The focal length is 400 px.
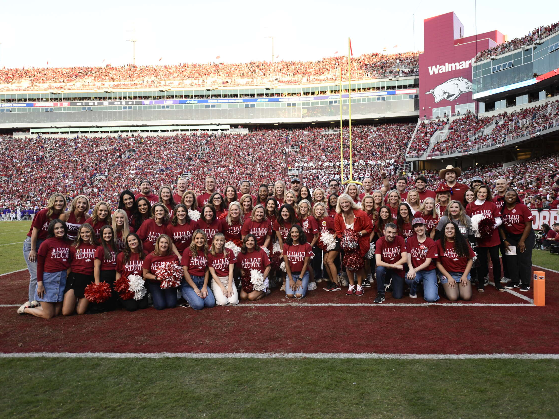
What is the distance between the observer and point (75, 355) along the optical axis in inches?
170

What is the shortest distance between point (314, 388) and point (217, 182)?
1415 inches

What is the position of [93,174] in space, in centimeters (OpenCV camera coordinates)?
(-1954, -366, 4204)

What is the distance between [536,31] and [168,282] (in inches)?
1459

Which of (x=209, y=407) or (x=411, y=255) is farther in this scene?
(x=411, y=255)

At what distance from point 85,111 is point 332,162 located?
3368 cm

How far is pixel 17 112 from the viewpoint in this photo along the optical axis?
52707mm

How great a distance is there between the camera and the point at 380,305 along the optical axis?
6008mm

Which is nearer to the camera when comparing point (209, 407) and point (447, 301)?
point (209, 407)

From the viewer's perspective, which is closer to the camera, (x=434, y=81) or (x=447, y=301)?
(x=447, y=301)

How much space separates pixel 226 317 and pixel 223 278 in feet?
2.89

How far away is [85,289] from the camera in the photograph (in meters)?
5.82

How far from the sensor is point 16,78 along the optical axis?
55.8 m

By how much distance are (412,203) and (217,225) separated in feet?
11.9

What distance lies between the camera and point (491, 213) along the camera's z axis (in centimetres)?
668

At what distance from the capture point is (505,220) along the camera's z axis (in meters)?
6.79

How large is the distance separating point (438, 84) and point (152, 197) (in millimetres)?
41298

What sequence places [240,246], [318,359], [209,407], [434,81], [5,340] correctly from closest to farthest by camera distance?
[209,407], [318,359], [5,340], [240,246], [434,81]

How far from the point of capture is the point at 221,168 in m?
41.3

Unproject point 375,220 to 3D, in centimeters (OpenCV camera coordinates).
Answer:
(170, 20, 697)

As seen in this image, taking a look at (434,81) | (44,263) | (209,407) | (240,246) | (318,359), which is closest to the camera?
(209,407)

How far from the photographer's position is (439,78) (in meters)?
41.7

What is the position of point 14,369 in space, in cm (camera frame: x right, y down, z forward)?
(-263, 159, 398)
